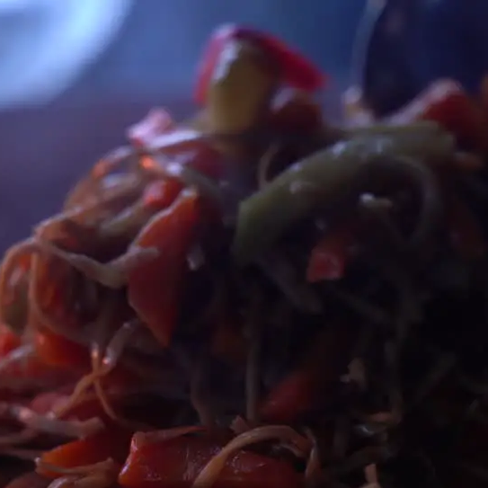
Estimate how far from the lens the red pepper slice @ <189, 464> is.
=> It's 385 millimetres away.
